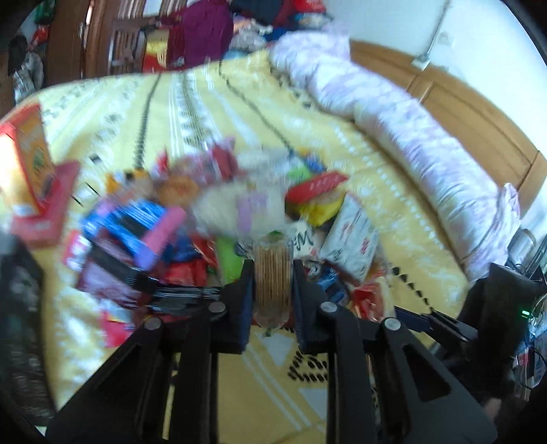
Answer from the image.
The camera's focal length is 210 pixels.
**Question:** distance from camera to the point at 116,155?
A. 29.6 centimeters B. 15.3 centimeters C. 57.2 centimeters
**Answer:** A

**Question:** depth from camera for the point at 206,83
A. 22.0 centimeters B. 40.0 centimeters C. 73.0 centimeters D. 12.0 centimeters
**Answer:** C

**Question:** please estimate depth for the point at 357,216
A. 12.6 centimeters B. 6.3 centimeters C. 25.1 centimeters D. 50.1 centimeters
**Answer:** C

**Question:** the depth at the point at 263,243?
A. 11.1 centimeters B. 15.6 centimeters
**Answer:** A

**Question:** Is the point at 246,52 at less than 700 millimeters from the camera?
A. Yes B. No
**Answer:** B

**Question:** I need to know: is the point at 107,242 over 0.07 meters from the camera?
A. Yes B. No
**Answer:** A

